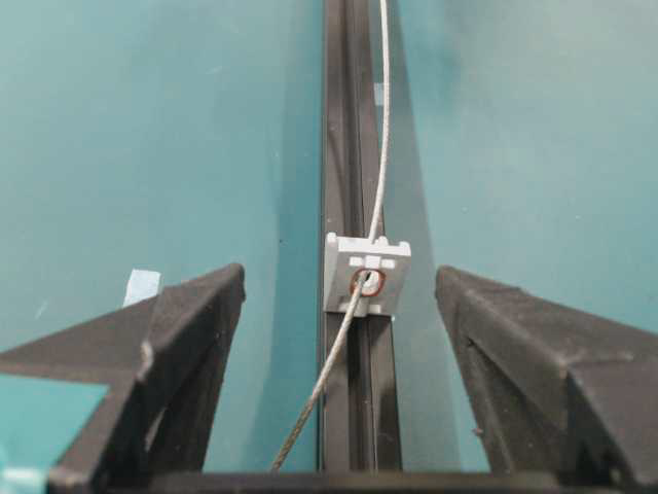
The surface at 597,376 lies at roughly 0.083 metres from the camera.
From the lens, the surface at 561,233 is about 0.279 metres away.
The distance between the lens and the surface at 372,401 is 0.174 metres.
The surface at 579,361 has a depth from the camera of 0.087 metres.
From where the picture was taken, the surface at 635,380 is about 0.082 metres away.
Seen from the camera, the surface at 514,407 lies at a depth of 0.119 metres.
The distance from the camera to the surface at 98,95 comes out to 0.297 metres.
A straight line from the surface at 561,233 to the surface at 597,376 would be 0.207 metres long.
